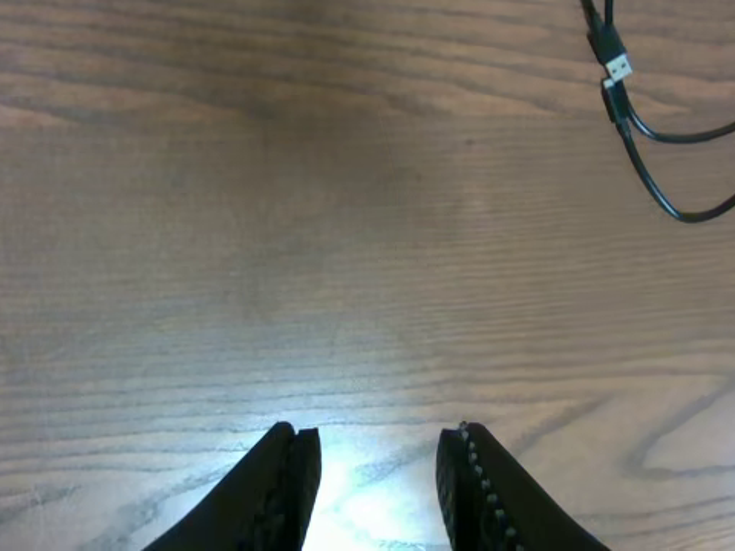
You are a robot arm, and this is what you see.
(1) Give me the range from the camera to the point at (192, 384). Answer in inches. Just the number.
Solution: 10.3
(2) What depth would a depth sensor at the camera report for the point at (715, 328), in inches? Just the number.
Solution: 12.8
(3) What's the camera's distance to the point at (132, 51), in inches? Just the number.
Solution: 10.2
